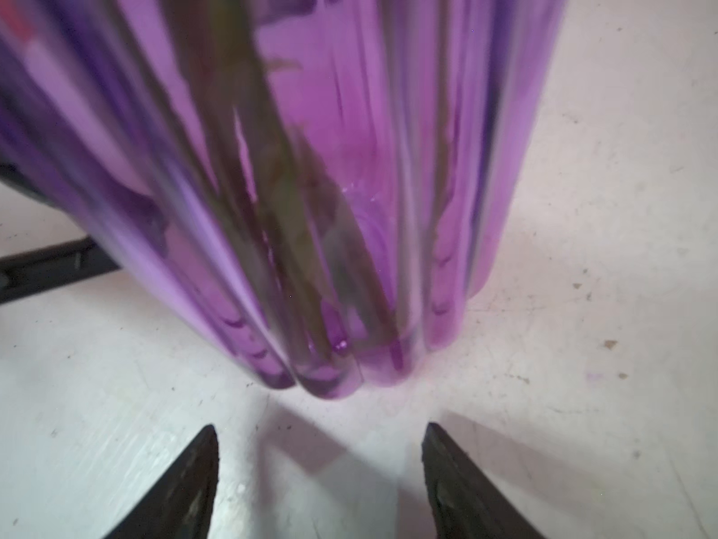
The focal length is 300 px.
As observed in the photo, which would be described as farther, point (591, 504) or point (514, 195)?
point (514, 195)

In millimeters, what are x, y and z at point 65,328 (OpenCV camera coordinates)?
(-148, 28, 131)

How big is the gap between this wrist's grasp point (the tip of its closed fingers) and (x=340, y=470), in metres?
0.018

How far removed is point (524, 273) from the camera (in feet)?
0.416

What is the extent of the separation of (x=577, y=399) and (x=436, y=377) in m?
0.042

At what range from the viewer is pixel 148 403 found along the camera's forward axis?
11.4 cm

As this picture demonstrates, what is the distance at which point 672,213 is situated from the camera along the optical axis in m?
0.133

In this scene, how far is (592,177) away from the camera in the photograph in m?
0.142

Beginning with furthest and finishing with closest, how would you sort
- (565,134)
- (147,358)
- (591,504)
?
(565,134), (147,358), (591,504)

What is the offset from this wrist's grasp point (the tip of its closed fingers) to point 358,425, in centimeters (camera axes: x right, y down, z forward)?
(1.4, 0.1, 1.4)

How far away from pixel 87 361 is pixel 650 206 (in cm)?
24.6

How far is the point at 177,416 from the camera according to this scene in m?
0.112

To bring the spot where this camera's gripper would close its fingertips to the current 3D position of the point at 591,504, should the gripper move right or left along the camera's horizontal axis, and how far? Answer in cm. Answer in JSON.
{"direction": "right", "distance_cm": 8.1}

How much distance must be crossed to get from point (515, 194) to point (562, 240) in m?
0.025

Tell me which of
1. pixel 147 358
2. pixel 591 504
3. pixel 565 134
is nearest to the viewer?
pixel 591 504

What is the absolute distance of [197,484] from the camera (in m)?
0.072

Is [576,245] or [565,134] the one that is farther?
[565,134]

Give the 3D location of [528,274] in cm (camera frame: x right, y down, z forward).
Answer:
(6.4, 0.2, 12.7)

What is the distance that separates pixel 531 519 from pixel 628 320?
69 millimetres

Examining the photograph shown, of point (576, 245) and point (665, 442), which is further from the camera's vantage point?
point (576, 245)

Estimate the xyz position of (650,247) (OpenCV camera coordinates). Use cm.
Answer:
(10.5, -0.8, 12.8)

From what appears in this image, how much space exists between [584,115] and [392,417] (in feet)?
0.508

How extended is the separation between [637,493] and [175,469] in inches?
4.99

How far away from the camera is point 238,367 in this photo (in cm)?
11.8

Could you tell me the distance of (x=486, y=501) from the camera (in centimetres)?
6.7

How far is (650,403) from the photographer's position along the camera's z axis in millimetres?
107

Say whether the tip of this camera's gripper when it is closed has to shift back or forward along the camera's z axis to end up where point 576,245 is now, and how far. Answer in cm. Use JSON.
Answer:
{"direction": "forward", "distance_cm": 3.7}
